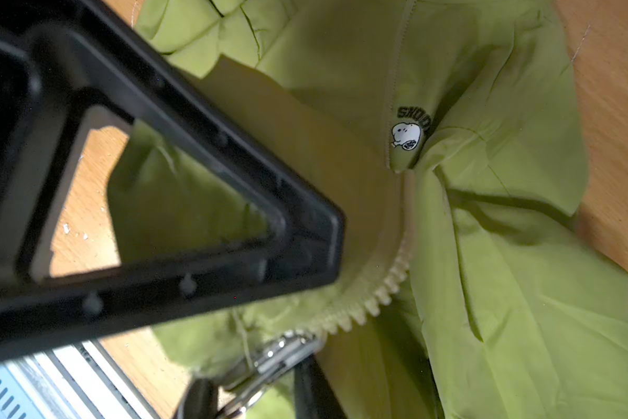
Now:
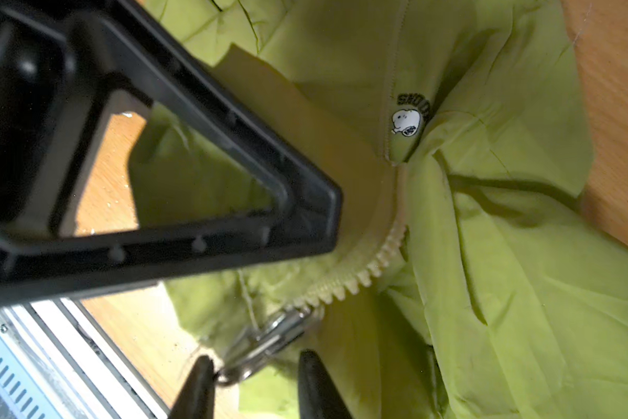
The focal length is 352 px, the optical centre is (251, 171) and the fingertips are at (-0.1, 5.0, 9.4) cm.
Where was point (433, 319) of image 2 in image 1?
[431, 336]
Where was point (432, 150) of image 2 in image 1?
[432, 166]
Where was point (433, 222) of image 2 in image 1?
[432, 239]
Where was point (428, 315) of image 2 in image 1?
[425, 332]
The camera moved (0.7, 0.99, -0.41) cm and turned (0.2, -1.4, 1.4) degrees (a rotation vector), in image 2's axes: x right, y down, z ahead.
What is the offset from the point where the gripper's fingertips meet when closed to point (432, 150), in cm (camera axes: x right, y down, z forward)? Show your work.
In image 1: (432, 166)
Lens distortion: small, but non-square pixels can throw off triangulation
Depth by eye ≈ 29.2 cm
Right of the camera = (x − centre x) × depth / focal length = (432 − 251) × 29.2 / 352 = 15.0 cm
Down from the camera = (y − centre y) × depth / focal length = (150 − 171) × 29.2 / 352 = -1.7 cm
From the fingertips = (right, down, depth) − fingertips = (15.0, -1.7, 29.2) − (-0.1, 5.0, 9.4) = (15.1, -6.7, 19.8) cm
Between the fingers? no
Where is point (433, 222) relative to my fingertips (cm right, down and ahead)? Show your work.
In image 1: (432, 239)
Lens distortion: small, but non-square pixels can throw off triangulation
Depth by eye ≈ 29.2 cm
Right of the camera ≈ 15.1 cm
Down from the camera ≈ 4.0 cm
From the fingertips = (right, down, depth) − fingertips = (15.1, 4.0, 29.2) − (-0.1, 5.0, 9.4) = (15.2, -1.0, 19.8) cm
Between the fingers? no
